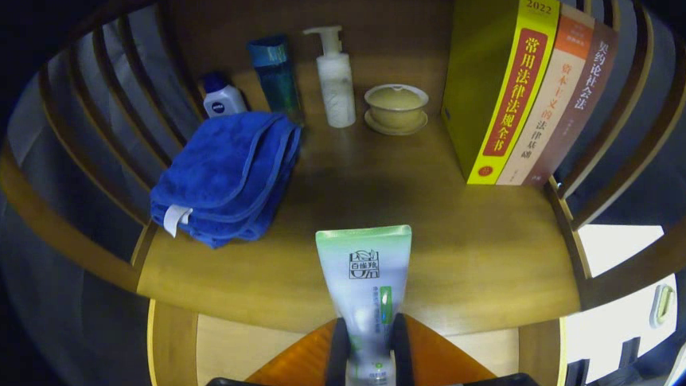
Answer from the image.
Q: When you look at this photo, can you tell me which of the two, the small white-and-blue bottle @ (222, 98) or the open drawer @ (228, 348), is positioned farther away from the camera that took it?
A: The small white-and-blue bottle
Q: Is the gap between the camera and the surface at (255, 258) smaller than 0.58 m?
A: Yes
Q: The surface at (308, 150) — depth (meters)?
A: Approximately 0.351 m
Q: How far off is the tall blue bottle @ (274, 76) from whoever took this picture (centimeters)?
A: Approximately 30.1 cm
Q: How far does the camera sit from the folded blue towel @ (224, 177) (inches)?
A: Approximately 9.7 in
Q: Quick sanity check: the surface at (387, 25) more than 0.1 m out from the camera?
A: Yes
